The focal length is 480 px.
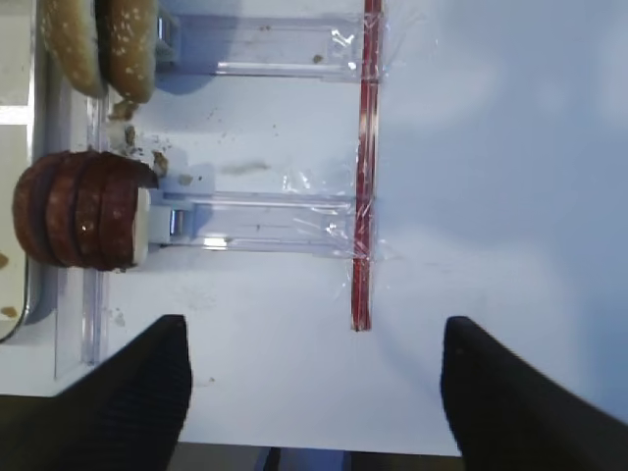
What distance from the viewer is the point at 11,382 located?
0.999 ft

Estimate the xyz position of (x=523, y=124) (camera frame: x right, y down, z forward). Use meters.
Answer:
(0.123, -0.058, 0.287)

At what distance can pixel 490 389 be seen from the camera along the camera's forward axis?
3.57 inches

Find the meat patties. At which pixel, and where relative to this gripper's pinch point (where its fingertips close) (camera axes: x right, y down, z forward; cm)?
(82,209), offset (-11.5, -3.9, 11.9)

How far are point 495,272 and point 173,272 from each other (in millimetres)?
197

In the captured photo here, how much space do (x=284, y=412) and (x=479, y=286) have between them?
143 mm

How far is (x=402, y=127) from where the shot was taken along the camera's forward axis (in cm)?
29.1

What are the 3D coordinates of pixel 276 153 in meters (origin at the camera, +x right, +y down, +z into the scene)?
(-0.025, -0.041, 0.294)

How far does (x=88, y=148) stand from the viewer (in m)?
0.298

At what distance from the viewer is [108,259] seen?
25.2 centimetres

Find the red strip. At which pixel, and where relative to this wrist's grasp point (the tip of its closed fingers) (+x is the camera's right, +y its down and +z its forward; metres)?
(366, 197), offset (0.031, -0.047, 0.173)

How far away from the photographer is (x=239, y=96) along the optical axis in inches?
11.58

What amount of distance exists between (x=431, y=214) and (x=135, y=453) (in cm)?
23.2

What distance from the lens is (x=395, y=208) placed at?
29.2 centimetres

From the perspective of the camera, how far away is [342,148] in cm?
29.2

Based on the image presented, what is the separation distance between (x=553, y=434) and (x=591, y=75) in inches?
10.86
